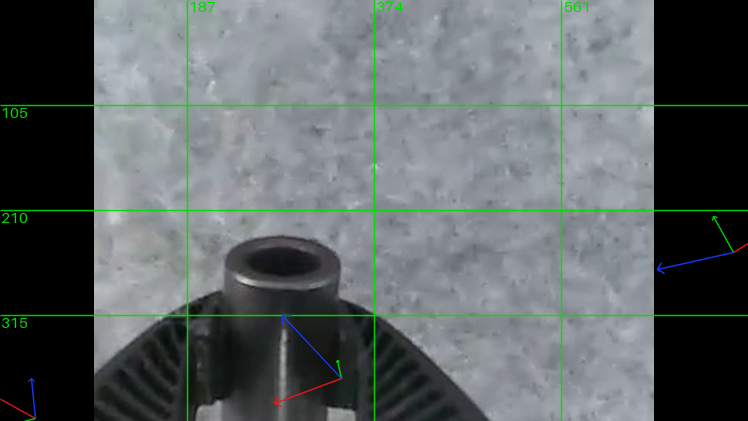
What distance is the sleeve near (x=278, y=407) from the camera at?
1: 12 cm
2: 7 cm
1
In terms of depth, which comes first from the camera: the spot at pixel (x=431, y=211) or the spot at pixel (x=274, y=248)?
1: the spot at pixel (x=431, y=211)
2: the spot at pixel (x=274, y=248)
2
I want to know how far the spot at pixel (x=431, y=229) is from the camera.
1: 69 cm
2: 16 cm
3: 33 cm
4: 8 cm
2
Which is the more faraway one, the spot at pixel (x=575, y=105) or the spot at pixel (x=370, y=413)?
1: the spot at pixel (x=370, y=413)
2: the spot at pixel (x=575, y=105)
2
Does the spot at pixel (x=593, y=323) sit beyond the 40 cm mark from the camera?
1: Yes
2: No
2
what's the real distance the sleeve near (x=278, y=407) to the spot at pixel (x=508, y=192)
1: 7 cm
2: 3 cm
1
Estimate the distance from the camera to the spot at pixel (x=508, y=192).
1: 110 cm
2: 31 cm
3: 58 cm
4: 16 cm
4
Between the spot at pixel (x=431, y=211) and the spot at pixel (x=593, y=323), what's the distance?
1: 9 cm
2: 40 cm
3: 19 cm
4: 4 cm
4
